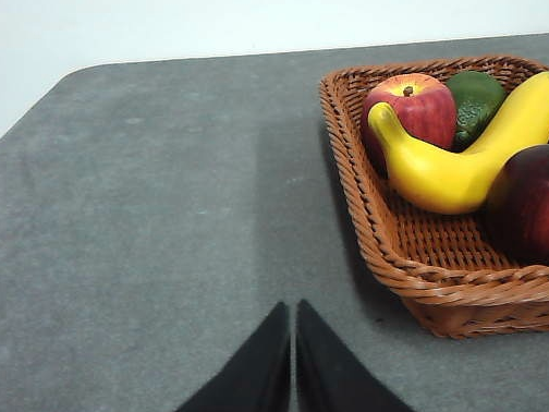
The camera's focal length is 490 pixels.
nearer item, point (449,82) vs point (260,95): Point (449,82).
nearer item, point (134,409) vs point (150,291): Point (134,409).
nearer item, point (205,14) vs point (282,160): Point (282,160).
